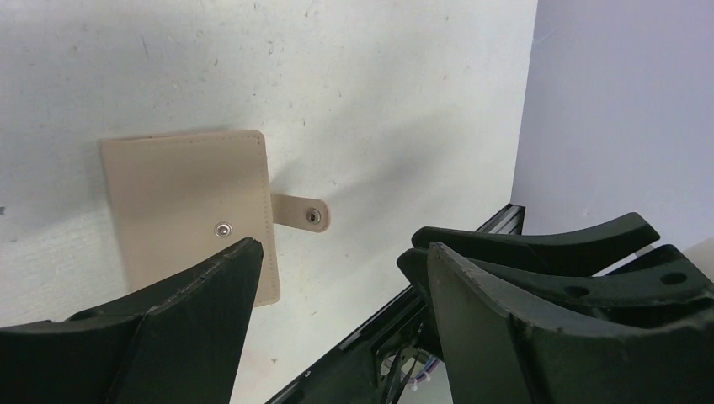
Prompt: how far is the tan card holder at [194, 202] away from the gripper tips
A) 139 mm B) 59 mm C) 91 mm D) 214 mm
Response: C) 91 mm

